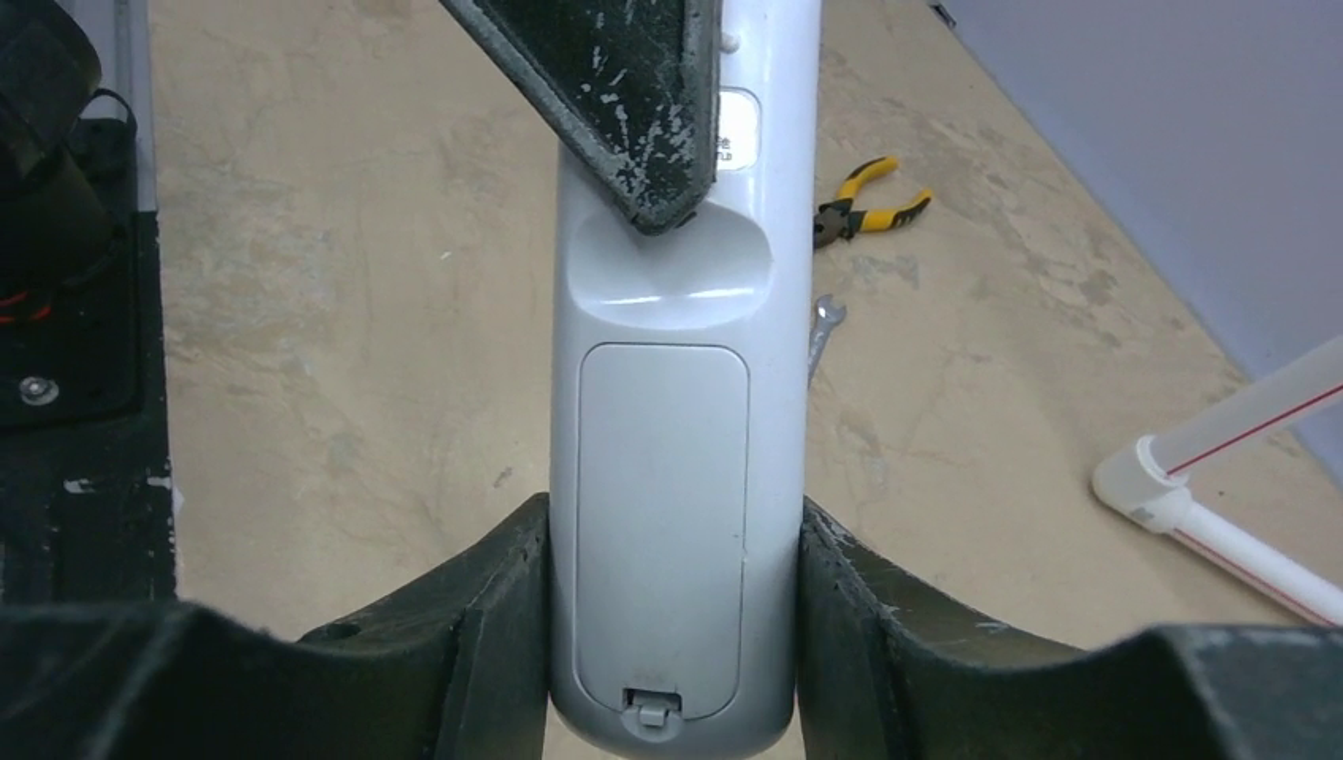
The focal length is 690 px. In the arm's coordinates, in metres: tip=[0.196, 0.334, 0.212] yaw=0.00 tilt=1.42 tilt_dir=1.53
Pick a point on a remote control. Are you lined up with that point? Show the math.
Remote control: at (673, 475)
Spot straight below the gripper: (675, 510)
Offset right in the image: about -0.009 m
Offset up in the image: about -0.011 m (measured in the arm's xy plane; from this camera angle, the point appears above the landing spot)
Image right, in the arm's axes = (cos(yaw), sin(yaw)) = (cos(0.00), sin(0.00)) = (1.000, 0.000)
Image up, in the arm's axes = (-sin(yaw), cos(yaw)) = (0.000, 1.000)
Move = offset right * image right + offset up * image up = -0.009 * (1.000, 0.000) + (-0.011) * (0.000, 1.000) = (-0.009, -0.011) m
New position = tip + move = (0.196, 0.334) + (-0.009, -0.011) = (0.187, 0.323) m
Length of the move = sqrt((-0.009)^2 + (-0.011)^2) = 0.014 m
Lined up (within 0.02 m)? 0.014 < 0.02, so yes
